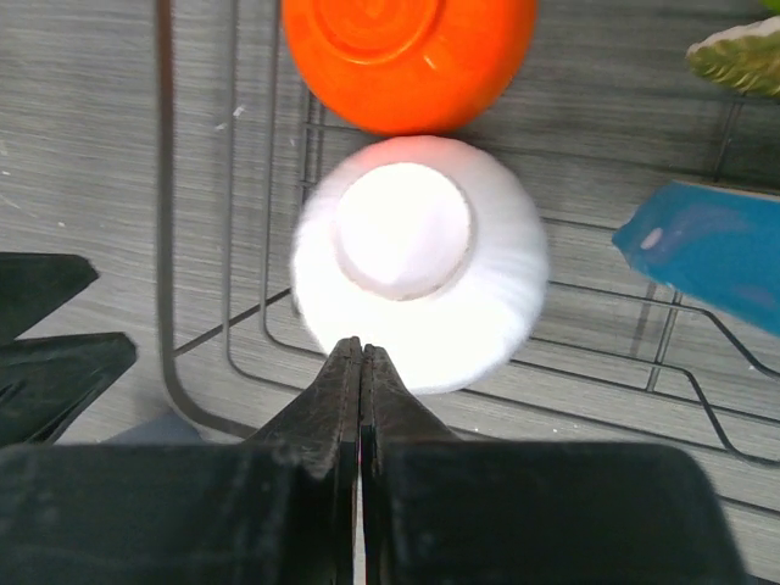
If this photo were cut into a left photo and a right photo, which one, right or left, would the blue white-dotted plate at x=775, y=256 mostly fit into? Right.
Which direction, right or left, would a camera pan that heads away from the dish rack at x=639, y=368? Left.
